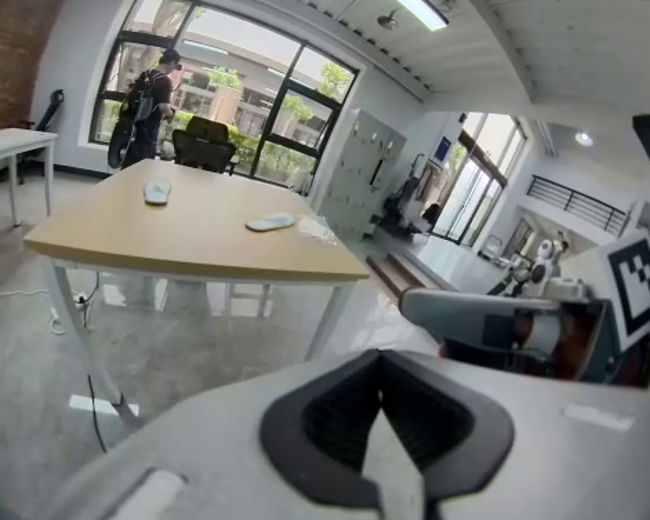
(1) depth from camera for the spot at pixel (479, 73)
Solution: That's 147.7 centimetres.
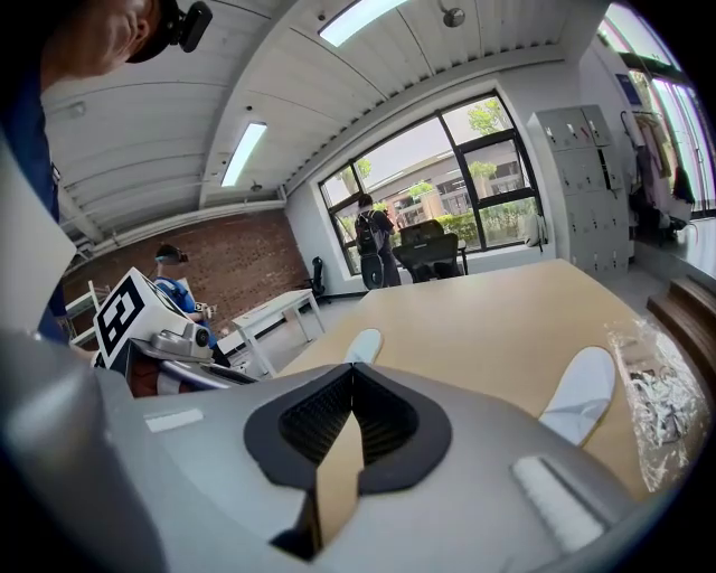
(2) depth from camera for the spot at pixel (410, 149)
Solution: That's 216.2 centimetres.
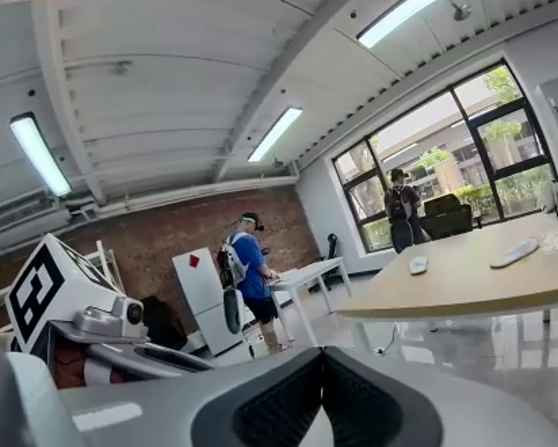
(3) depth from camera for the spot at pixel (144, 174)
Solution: That's 290.2 centimetres.
